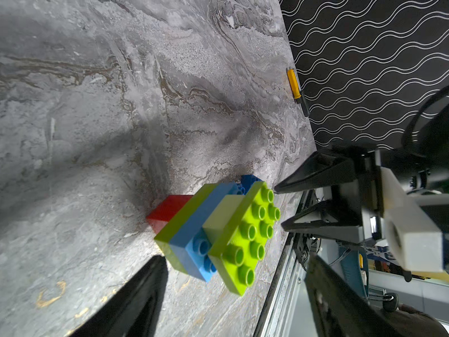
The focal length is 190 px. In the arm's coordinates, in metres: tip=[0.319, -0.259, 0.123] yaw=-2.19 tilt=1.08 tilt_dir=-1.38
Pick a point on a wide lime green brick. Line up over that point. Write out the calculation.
Wide lime green brick: at (238, 230)
Spot straight below the gripper: (221, 262)
Error right in the picture ≈ 0.012 m
Error up in the picture ≈ 0.015 m
Picture right, in the arm's axes = (cos(yaw), sin(yaw)) = (cos(-2.19), sin(-2.19)) = (-0.580, -0.814)
Picture up, in the arm's axes = (-sin(yaw), cos(yaw)) = (0.814, -0.580)
Move = error right · picture right + error up · picture up = 0.012 · (-0.580, -0.814) + 0.015 · (0.814, -0.580) = (0.005, -0.018) m
Goal = tip + move = (0.319, -0.259) + (0.005, -0.018) = (0.324, -0.277) m
Length of the move = √(0.005² + (-0.018)²) = 0.019 m
Lined up before moving (within 0.02 m)? 0.019 < 0.02, so yes
